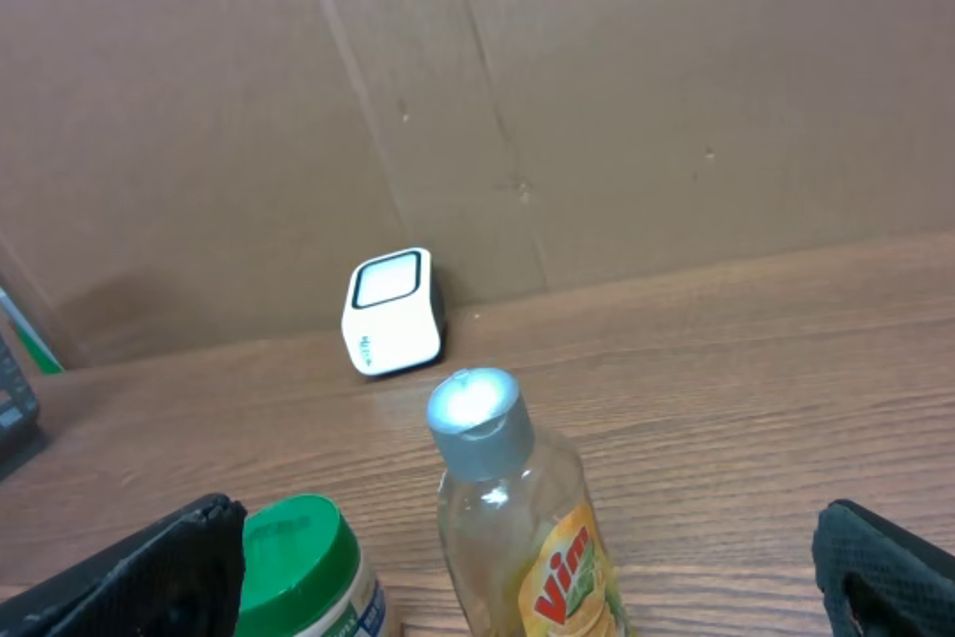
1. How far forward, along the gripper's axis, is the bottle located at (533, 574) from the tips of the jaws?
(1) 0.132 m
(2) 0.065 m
2
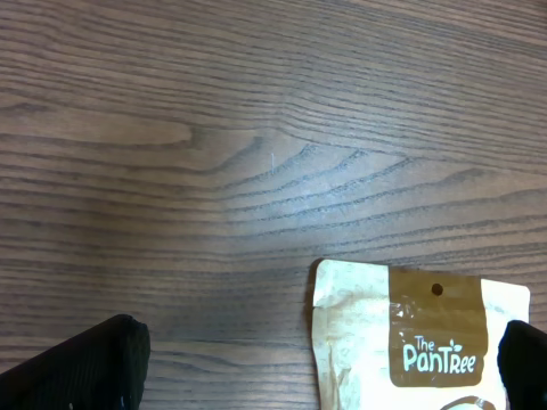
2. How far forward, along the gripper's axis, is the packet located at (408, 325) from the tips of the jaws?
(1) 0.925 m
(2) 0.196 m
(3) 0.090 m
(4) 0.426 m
3
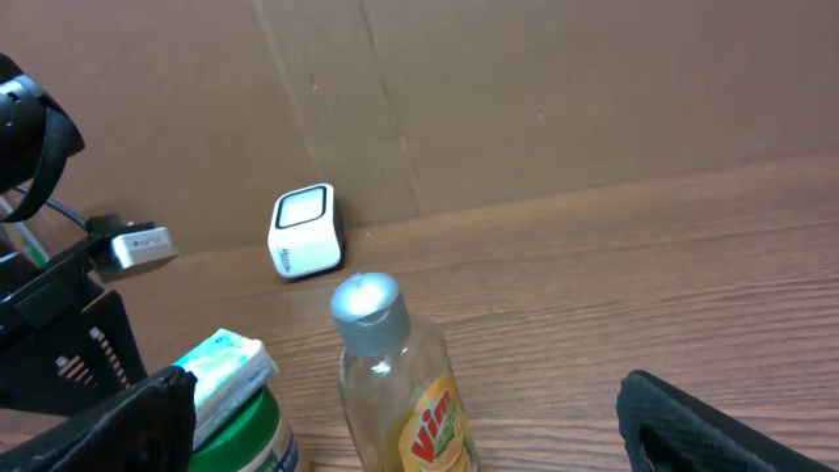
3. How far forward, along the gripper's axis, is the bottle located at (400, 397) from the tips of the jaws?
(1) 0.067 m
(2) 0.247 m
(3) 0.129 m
1
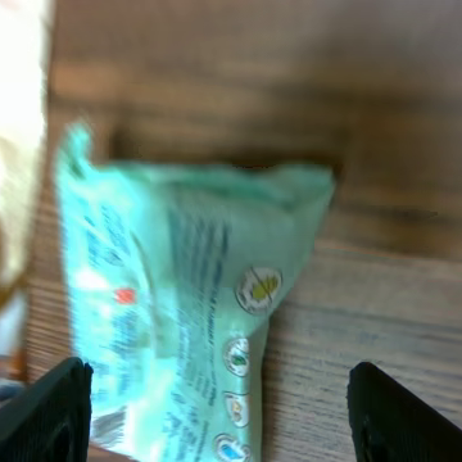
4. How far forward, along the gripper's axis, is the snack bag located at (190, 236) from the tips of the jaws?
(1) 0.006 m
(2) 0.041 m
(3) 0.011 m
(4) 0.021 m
4
